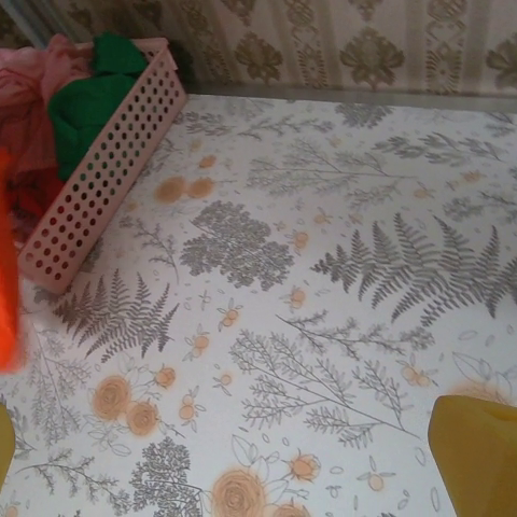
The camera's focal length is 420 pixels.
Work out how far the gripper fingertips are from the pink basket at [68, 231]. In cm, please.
approx. 40.0 centimeters
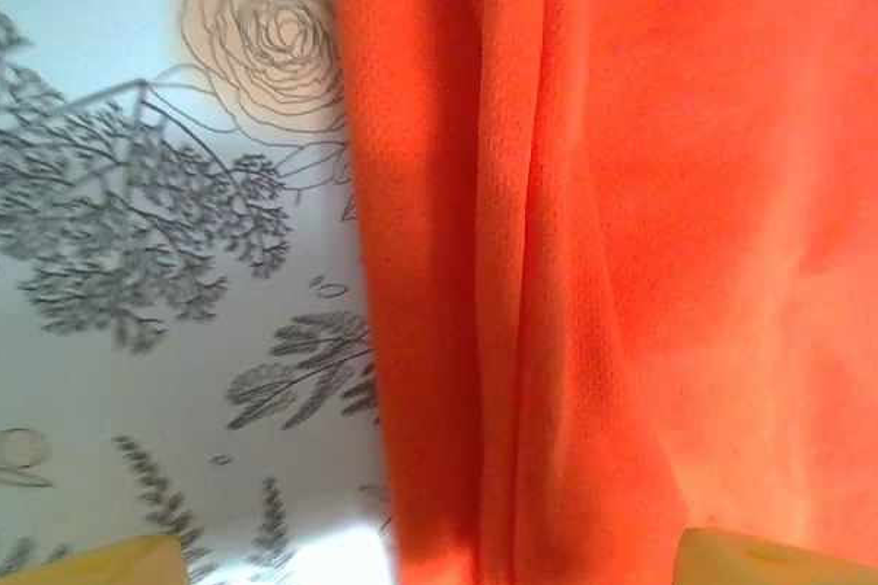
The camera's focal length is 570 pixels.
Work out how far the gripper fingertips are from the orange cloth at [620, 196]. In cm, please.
approx. 9.0 centimeters
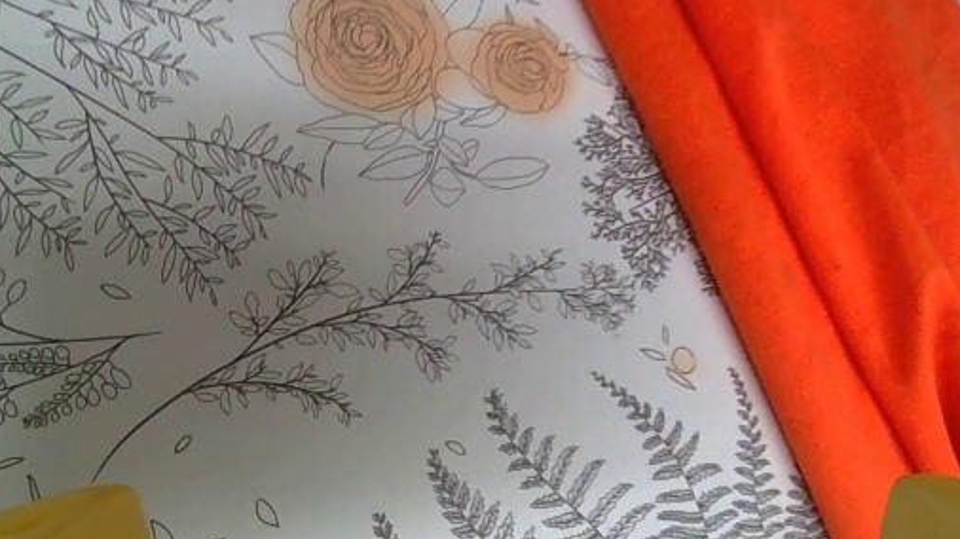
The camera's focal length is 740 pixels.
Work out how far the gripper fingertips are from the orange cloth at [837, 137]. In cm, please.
approx. 16.9 centimeters
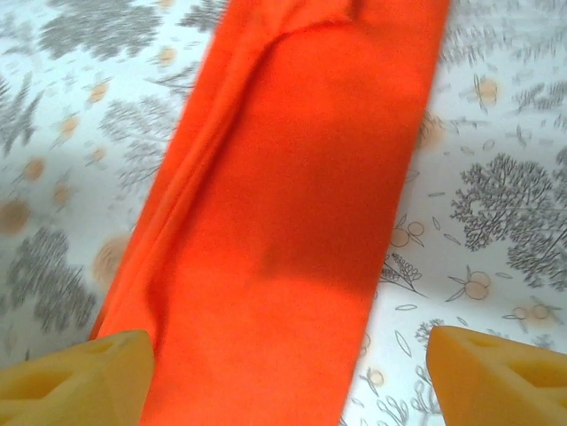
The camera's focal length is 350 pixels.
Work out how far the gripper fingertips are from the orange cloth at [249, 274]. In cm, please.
approx. 10.9 centimeters
